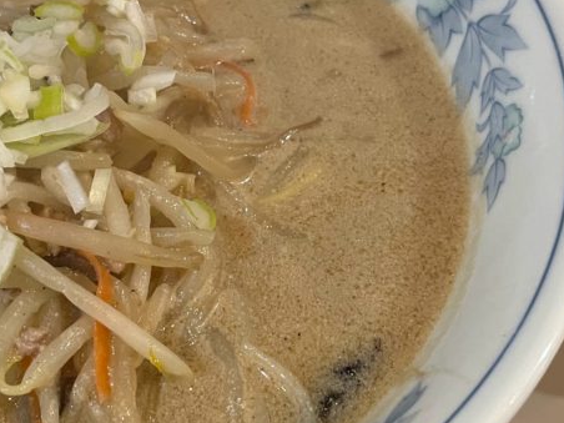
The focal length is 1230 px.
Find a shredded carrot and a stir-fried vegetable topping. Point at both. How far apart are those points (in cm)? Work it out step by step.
Shredded carrot: pixel (101, 330), depth ≈ 25.9 cm
Stir-fried vegetable topping: pixel (56, 191), depth ≈ 26.6 cm
Offset in the image plane ≈ 3.1 cm
Depth offset = 26.6 - 25.9 = 0.7 cm
Distance = √(offset in the image plane² + depth offset²) = √(3.1² + 0.7²) = 3.2 cm
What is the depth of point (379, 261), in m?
0.28
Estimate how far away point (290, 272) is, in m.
0.28
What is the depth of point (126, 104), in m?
0.28
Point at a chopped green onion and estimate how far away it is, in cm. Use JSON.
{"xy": [50, 142], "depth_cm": 26.6}
